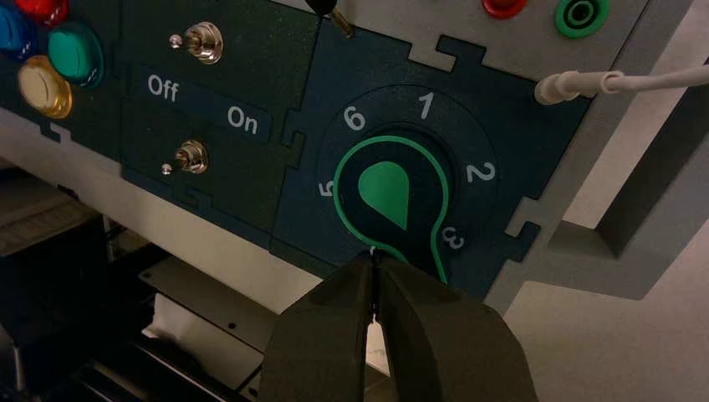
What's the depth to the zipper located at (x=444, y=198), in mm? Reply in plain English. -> I can't spot any zipper.
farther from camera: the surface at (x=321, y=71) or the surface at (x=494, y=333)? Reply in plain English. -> The surface at (x=321, y=71).
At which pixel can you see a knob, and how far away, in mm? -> (x=391, y=198), 126 millimetres
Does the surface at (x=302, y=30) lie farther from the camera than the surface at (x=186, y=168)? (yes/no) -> no
